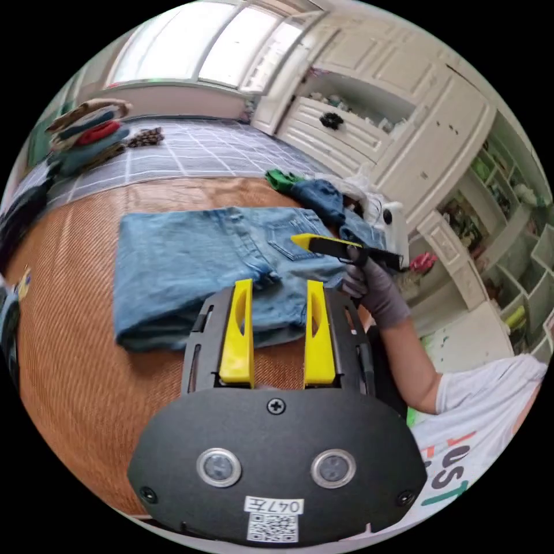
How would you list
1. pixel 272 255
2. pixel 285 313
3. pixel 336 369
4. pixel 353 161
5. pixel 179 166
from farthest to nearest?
pixel 353 161 → pixel 179 166 → pixel 272 255 → pixel 285 313 → pixel 336 369

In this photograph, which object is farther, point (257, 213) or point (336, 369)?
point (257, 213)

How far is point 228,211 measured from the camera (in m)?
0.369

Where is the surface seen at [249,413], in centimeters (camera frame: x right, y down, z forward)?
(-1.0, 4.4, 4.3)

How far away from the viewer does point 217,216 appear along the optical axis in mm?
352

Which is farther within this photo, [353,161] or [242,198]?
[353,161]

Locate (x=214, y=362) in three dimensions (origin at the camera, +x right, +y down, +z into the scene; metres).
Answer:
(-0.029, 0.037, 0.066)

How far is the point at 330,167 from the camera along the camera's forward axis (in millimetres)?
1193

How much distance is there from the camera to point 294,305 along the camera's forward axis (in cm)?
29.4

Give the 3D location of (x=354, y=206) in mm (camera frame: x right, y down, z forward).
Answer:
(470, -459, 876)

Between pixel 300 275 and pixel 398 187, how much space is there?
1240mm

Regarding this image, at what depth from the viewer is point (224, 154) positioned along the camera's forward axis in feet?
2.241

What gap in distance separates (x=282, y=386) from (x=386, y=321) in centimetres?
23.2

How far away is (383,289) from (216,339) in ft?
0.927

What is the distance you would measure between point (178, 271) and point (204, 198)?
27.3 cm

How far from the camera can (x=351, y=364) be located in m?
0.065

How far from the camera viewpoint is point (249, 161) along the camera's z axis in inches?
29.25

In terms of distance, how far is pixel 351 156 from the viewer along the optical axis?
1029 millimetres

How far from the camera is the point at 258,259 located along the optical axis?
0.327m

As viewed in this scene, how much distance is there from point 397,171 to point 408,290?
112.0cm

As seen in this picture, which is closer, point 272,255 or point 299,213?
point 272,255

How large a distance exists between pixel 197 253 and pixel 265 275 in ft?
0.465

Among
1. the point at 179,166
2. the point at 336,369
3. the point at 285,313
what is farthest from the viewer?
the point at 179,166
